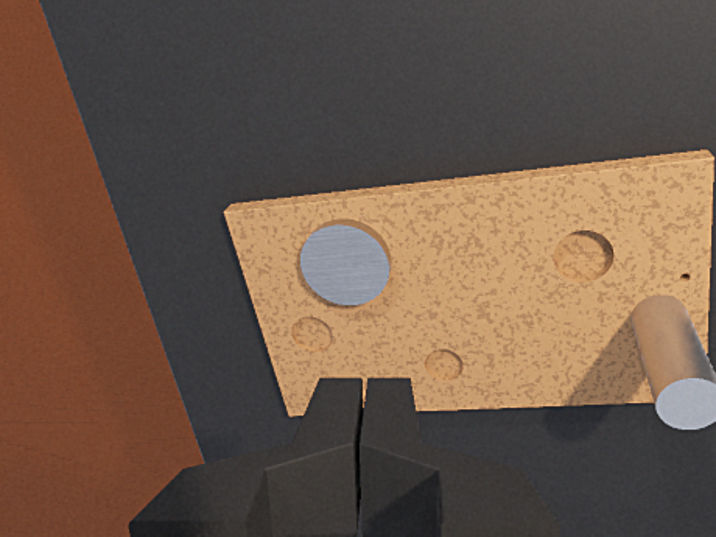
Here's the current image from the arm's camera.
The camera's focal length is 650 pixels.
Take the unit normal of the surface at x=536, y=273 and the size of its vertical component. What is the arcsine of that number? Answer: About 90°
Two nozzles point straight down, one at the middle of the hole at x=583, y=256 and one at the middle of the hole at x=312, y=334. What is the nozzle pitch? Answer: About 13.9 cm
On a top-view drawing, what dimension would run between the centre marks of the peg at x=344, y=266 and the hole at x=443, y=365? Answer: About 7.4 cm
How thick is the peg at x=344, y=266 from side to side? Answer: About 4.2 cm
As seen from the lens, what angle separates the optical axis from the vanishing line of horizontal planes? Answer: About 59°
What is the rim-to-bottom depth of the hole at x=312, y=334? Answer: About 0.3 cm
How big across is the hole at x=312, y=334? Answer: About 2.2 cm
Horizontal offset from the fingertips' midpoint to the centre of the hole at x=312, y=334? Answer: About 10.7 cm
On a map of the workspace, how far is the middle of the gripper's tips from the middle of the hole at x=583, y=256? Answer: About 7.4 cm
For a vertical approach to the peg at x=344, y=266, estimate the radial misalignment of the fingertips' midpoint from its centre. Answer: About 6.0 cm
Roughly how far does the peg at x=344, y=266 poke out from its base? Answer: About 0.7 cm
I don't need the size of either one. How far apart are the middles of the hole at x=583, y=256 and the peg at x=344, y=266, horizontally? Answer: About 10.8 cm
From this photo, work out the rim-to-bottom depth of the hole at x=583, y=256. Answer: About 0.6 cm
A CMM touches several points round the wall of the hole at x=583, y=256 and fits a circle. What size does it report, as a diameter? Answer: About 2.6 cm
